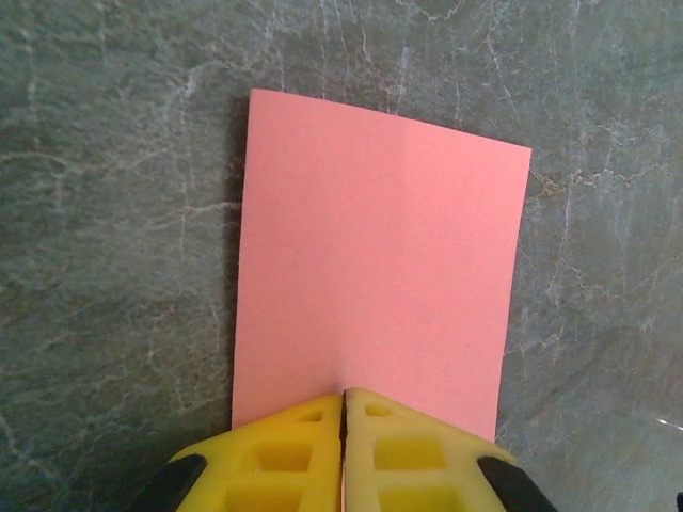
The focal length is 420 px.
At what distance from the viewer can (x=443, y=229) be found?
10.7 centimetres

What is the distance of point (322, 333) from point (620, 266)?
18.2 centimetres

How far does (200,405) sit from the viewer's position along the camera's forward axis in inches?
2.89

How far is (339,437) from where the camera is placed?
0.071 meters

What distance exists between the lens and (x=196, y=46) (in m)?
0.064

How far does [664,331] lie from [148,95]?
1.111 feet

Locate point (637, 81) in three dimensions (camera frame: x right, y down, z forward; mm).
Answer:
(130, -76, 179)

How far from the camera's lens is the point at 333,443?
0.069 meters

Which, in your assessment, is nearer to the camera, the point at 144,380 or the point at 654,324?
the point at 144,380

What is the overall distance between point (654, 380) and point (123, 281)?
13.46 inches

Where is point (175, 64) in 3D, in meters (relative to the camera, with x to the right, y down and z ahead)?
(-0.024, -0.029, 0.062)

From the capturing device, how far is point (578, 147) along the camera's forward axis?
0.501ft

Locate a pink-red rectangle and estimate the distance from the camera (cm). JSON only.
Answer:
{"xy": [372, 268], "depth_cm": 9.4}

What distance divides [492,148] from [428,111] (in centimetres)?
2.8

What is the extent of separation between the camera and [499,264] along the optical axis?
0.129m

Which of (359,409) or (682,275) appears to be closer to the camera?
(359,409)

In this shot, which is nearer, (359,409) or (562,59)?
(359,409)

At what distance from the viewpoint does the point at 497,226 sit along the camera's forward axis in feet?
0.407
